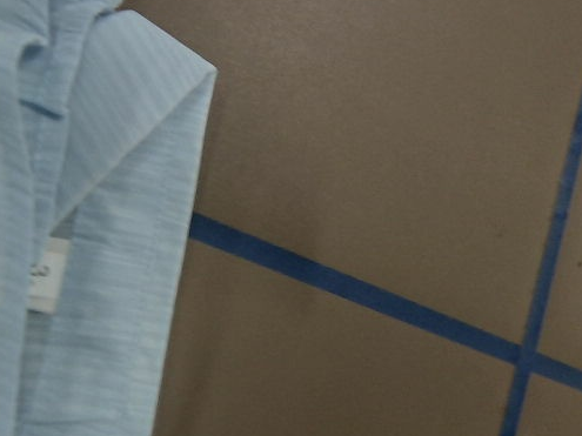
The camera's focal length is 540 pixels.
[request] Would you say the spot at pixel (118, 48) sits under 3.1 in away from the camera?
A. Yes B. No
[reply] B
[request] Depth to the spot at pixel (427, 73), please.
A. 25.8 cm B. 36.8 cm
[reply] A
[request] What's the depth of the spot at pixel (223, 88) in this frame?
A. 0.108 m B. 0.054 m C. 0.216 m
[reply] C
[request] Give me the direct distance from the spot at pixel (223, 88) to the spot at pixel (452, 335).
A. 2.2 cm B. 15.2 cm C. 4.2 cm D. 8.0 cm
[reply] B
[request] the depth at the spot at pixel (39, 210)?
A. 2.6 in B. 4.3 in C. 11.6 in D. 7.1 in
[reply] D
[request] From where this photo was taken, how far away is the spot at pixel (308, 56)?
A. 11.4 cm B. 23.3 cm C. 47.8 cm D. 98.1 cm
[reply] B
